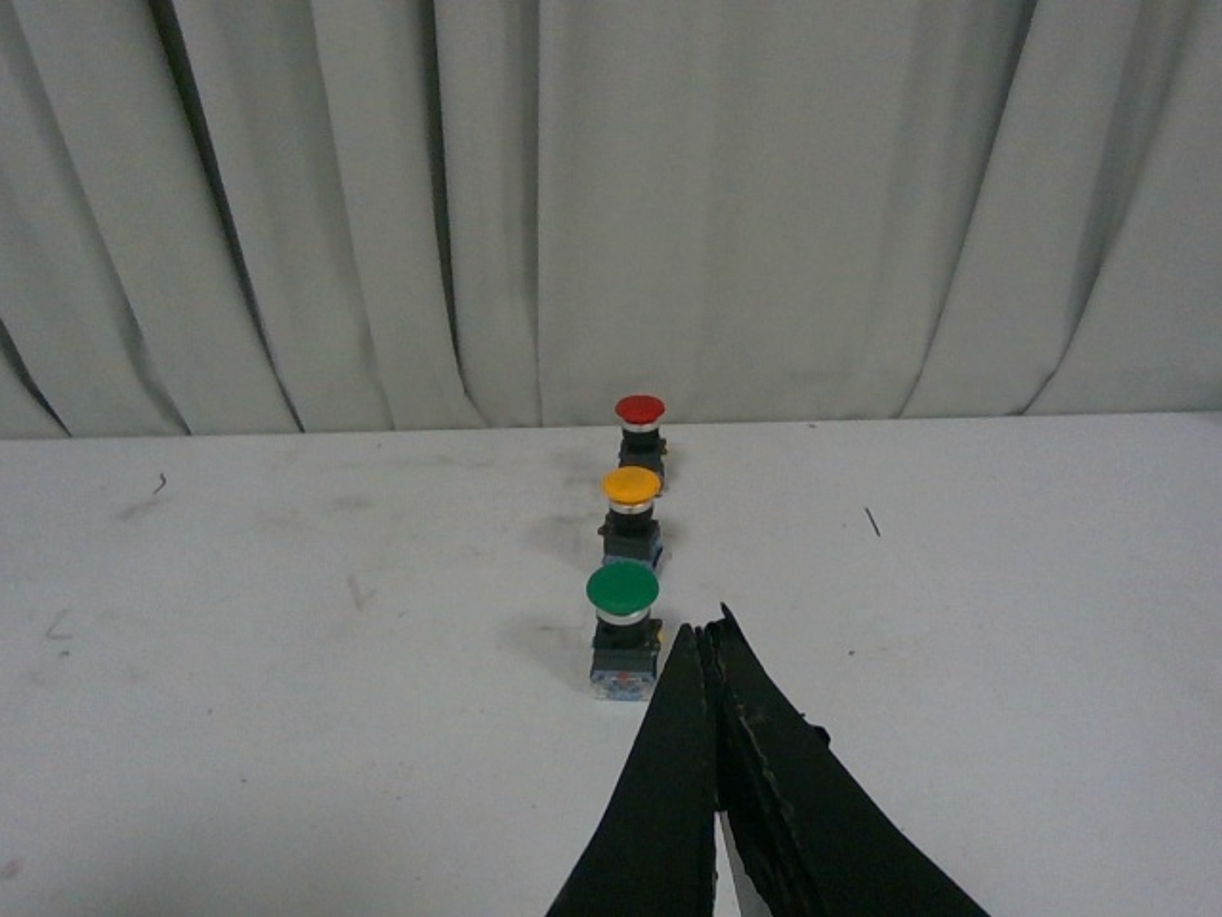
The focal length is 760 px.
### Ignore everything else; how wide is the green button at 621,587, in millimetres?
37 mm.

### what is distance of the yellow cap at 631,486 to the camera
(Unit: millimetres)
480 mm.

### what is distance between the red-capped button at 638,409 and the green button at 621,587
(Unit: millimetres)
210 mm.

